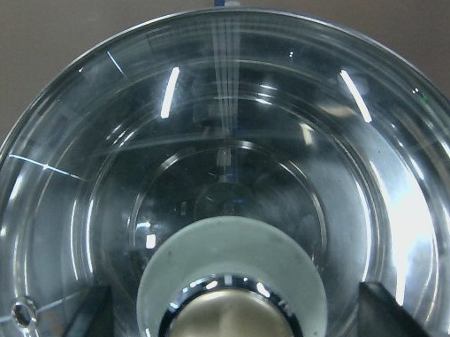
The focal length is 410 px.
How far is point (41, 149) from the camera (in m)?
0.205
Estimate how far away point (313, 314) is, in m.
0.145
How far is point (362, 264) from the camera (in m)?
0.253
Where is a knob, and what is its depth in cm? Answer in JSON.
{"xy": [226, 326], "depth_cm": 12.7}
